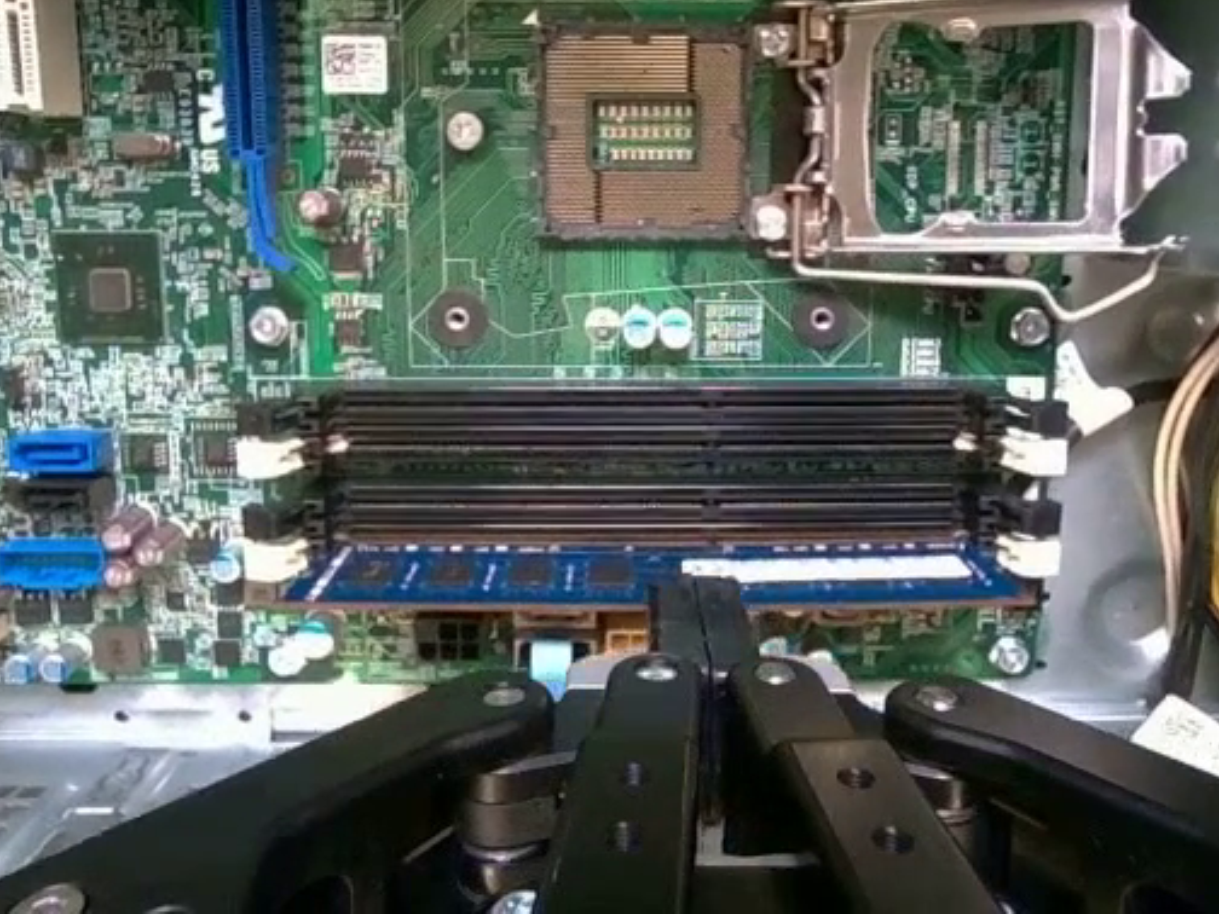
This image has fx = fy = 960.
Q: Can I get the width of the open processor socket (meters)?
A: Roughly 0.041 m.
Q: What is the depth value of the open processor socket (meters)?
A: Roughly 0.191 m.
